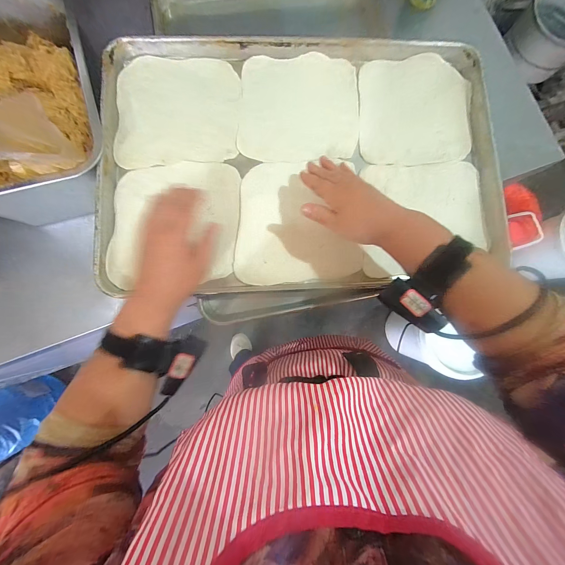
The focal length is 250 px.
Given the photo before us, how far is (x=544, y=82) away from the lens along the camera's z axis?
1.06 meters

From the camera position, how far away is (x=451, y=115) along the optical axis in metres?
0.43

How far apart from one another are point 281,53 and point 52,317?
70.2 cm

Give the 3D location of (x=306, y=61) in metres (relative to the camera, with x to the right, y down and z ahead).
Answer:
(0.040, -0.370, 0.427)

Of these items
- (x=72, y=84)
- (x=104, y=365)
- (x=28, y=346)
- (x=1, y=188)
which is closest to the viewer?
(x=104, y=365)

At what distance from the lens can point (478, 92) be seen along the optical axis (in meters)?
0.42

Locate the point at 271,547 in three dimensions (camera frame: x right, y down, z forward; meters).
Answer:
(-0.006, 0.151, 0.145)

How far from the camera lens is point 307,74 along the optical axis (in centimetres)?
42.7

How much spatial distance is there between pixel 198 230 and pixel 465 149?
450 mm

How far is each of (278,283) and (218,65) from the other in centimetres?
37.7

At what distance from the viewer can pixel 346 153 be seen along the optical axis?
415 mm

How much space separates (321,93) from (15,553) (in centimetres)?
60.5

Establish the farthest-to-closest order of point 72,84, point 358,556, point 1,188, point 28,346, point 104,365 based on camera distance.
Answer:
point 28,346 → point 72,84 → point 1,188 → point 104,365 → point 358,556

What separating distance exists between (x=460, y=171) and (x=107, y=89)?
566 millimetres

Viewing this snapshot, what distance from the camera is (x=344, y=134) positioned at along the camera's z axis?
0.42m

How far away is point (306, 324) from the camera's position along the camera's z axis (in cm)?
127.0

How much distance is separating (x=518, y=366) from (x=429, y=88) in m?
0.45

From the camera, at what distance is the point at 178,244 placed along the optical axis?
0.29m

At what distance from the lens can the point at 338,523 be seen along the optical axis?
0.15 metres

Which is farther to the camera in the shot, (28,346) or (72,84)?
(28,346)

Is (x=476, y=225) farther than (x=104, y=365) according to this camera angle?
Yes

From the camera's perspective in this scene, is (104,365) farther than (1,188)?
No

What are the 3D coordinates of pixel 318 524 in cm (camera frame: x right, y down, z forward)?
(2.1, 14.1, 14.8)
